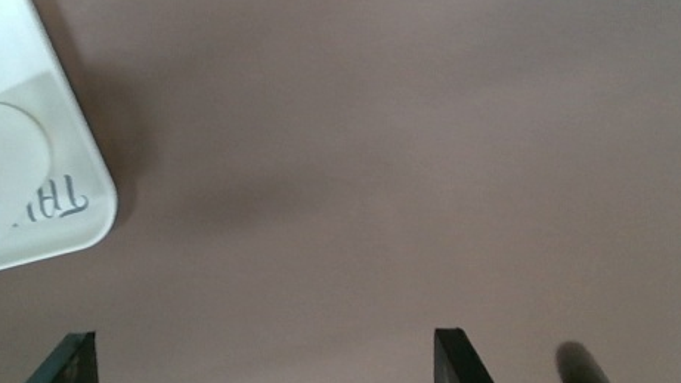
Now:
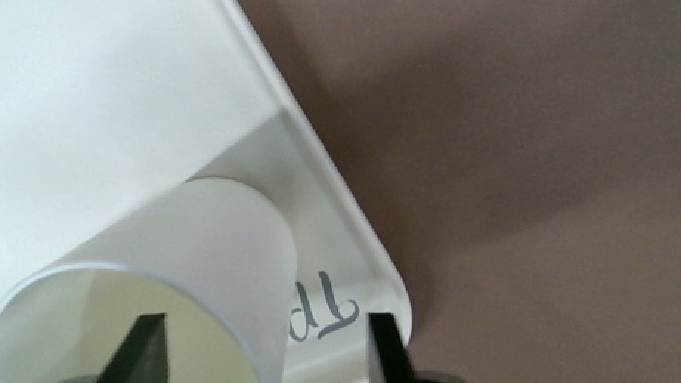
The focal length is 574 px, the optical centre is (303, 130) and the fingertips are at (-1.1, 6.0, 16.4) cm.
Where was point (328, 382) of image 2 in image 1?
[61, 245]
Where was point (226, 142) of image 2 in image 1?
[11, 84]
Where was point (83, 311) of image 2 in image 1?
out of view
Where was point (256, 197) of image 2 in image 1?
[26, 121]
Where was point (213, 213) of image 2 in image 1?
out of view
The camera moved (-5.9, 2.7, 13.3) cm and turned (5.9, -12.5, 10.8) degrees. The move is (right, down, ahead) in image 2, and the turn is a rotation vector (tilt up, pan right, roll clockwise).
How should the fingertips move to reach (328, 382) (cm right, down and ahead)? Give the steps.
In image 1: (61, 245)
Lens distortion: small
Without the rotation = (61, 245) rotated by (-5.9, 12.5, -10.8) degrees = (223, 330)
Shift in x = 223 − 328 = -105 px
Pixels from centre = 223 − 303 = -80 px
Depth = (focal length × move right − pixels from centre × move ahead) / shift = (574 × (-5.9) − (-80) × 13.3) / (-105) = (-3386.6 − (-1064)) / (-105) = -2322.6 / (-105) = 22.1 cm
Right of the camera = (x − centre x) × depth / focal length = (328 − 303) × 22.1 / 574 = 1.0 cm
Down from the camera = (y − centre y) × depth / focal length = (382 − 130) × 22.1 / 574 = 9.7 cm
Offset = (right, down, depth) − fingertips = (1.0, 9.7, 22.1) − (-1.1, 6.0, 16.4) = (2.1, 3.7, 5.7) cm
If I closed now, would that point be between the fingertips? no
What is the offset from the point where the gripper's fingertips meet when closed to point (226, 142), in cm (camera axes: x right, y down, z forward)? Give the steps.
In image 1: (11, 84)
Lens distortion: small
Without the rotation = (11, 84) rotated by (-5.9, 12.5, -10.8) degrees = (156, 184)
Shift in x = 156 − 226 = -70 px
Pixels from centre = 156 − 303 = -147 px
Depth = (focal length × move right − pixels from centre × move ahead) / shift = (574 × (-5.9) − (-147) × 13.3) / (-70) = (-3386.6 − (-1955.1)) / (-70) = -1431.5 / (-70) = 20.4 cm
Right of the camera = (x − centre x) × depth / focal length = (226 − 303) × 20.4 / 574 = -2.7 cm
Down from the camera = (y − centre y) × depth / focal length = (142 − 130) × 20.4 / 574 = 0.4 cm
Offset = (right, down, depth) − fingertips = (-2.7, 0.4, 20.4) − (-1.1, 6.0, 16.4) = (-1.6, -5.6, 4.0) cm
If I closed now, would that point be between the fingertips? no
